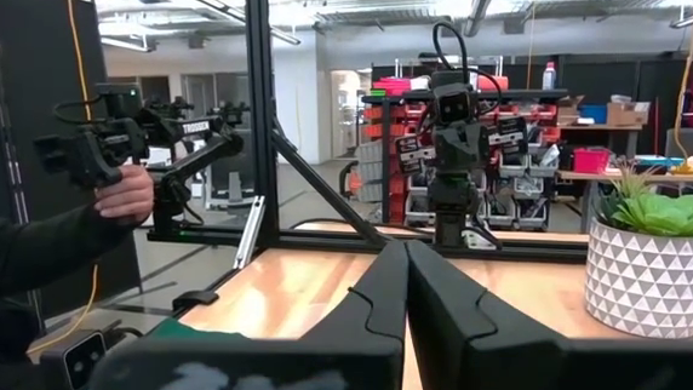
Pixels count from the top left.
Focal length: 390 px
<question>Need the closer of the potted plant at pixel (651, 267) and the spot at (310, 244) to the camera.</question>
<answer>potted plant at pixel (651, 267)</answer>
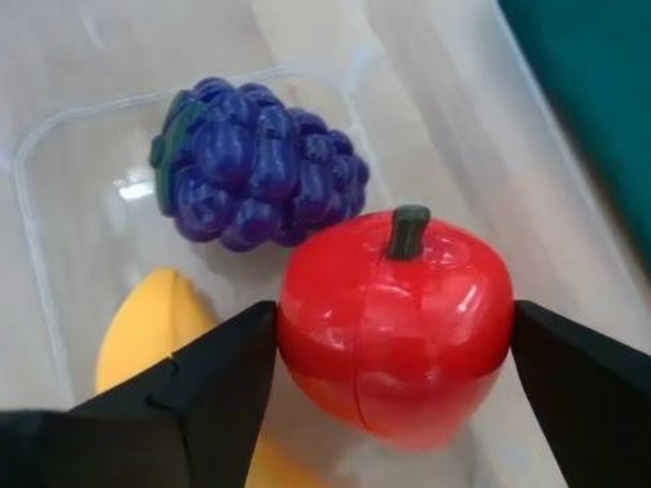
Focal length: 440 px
<question>Need the closer of the spot at (594, 61) and the red apple at pixel (396, 326) to the camera.</question>
<answer>red apple at pixel (396, 326)</answer>
